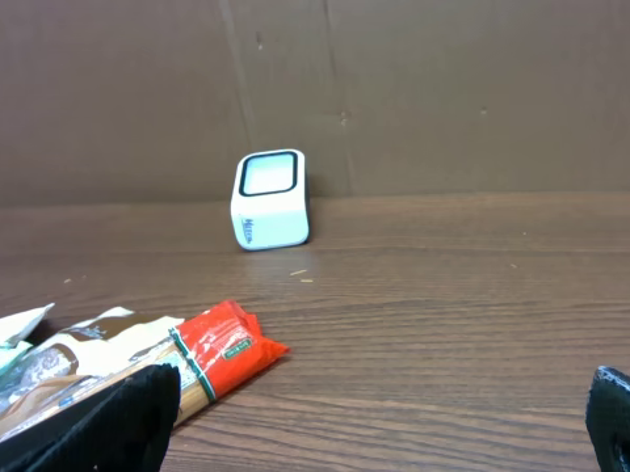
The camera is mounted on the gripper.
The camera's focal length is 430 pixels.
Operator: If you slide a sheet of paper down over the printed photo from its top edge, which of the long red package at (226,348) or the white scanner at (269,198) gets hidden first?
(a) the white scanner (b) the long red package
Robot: (a)
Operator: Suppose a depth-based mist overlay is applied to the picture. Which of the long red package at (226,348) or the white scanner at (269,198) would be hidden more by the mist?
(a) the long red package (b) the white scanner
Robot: (b)
